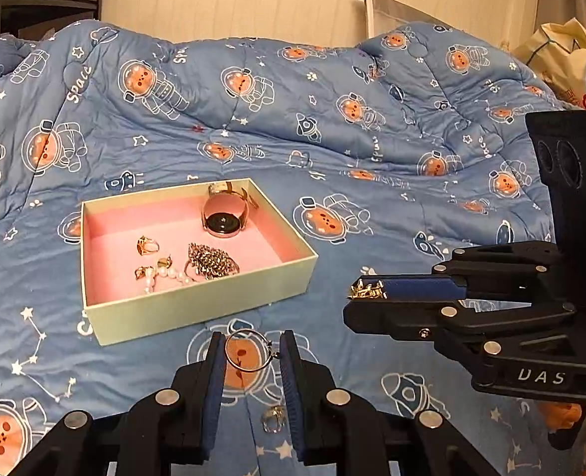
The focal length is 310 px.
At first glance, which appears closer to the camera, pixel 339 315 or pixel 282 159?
pixel 339 315

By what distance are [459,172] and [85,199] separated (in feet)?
2.259

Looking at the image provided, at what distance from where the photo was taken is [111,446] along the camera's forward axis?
54 millimetres

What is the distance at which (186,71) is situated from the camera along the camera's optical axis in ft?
1.578

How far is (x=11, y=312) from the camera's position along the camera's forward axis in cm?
18.2

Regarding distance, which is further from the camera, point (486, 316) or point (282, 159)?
point (282, 159)

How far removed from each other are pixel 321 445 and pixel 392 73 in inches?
33.65

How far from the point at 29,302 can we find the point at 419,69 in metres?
0.909

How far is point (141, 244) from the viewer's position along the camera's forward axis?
293mm

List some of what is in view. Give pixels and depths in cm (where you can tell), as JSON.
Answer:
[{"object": "blue astronaut-print bedspread", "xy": [355, 149], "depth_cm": 60.6}, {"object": "bag", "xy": [575, 59]}, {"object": "watch", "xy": [224, 217], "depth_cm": 35.2}, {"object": "thin silver ring", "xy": [248, 349]}]

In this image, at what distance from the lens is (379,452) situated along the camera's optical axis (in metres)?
0.055

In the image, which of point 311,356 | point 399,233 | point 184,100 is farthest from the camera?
point 184,100

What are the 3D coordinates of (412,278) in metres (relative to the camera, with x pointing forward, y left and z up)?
(0.146, -0.061, -0.020)

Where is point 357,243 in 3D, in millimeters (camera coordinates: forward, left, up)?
(372, -79, -7)

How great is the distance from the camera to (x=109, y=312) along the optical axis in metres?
0.182

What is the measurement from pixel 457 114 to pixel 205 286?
2.456 ft

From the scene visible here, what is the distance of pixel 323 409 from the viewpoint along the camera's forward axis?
74 millimetres

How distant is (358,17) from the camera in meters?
1.144
